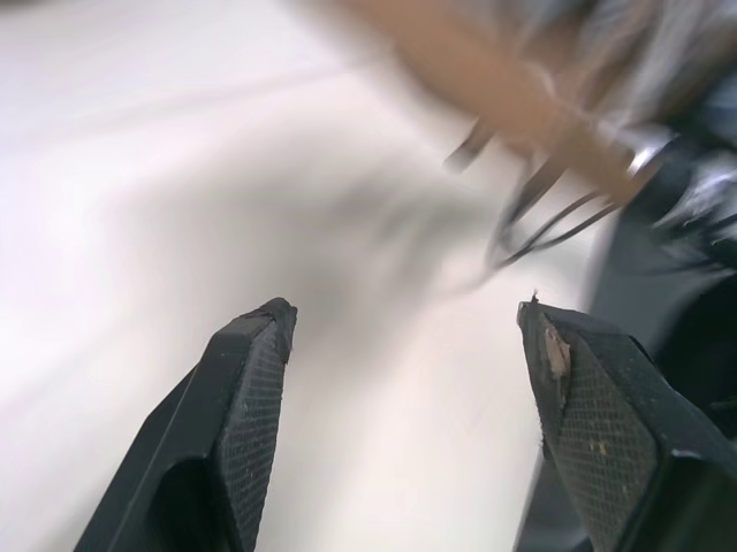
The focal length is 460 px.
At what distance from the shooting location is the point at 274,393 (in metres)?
0.085

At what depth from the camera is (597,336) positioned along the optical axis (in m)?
0.075

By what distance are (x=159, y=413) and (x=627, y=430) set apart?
66 mm

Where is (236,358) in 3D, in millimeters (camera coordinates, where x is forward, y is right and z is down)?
(71, -21, 13)

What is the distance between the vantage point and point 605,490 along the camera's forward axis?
6.7cm

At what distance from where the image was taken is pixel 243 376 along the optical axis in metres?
0.068

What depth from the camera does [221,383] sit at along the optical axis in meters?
0.066

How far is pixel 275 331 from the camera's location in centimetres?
8.7

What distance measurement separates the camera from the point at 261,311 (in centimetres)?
9.5

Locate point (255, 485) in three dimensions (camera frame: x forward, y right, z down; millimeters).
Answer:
(71, -18, 33)

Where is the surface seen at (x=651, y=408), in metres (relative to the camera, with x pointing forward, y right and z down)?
(0.060, 0.038, 0.018)

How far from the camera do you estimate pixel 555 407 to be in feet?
0.269

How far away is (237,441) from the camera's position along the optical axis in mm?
64
